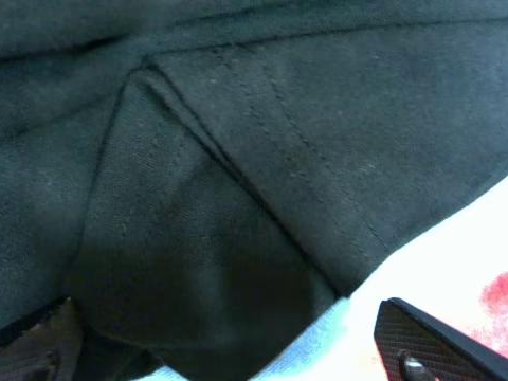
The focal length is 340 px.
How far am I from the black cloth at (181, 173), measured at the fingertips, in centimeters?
4.1 centimeters
